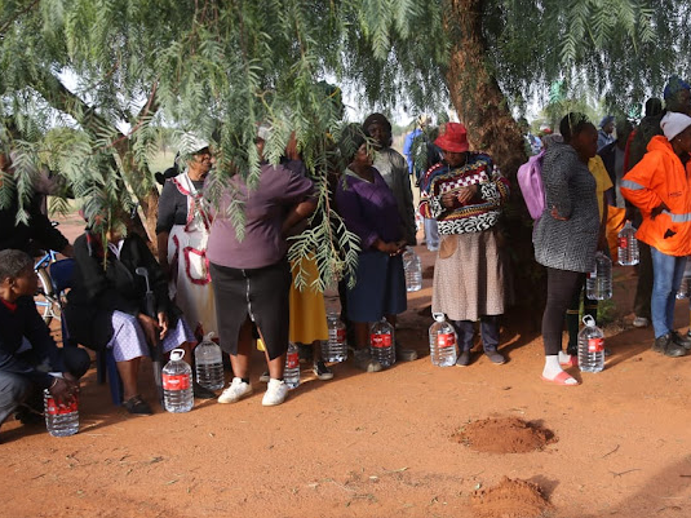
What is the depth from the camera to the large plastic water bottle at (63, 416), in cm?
560.5
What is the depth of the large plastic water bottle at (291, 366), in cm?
654.7
